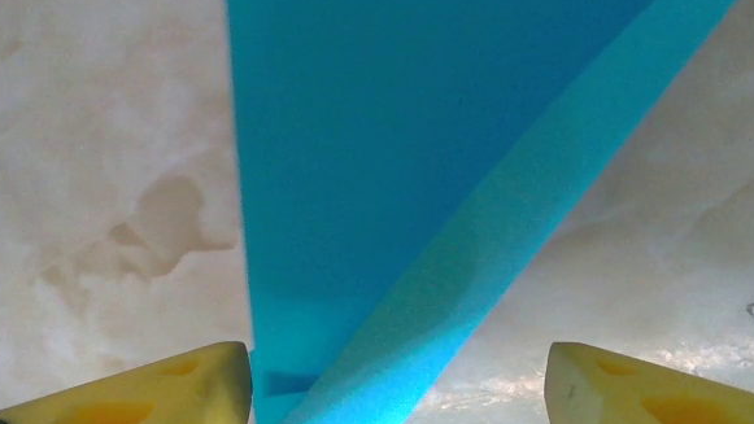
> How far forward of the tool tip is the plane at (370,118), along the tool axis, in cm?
4.4
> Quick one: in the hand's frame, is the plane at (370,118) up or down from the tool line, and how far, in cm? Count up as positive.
3.3
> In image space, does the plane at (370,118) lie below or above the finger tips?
above
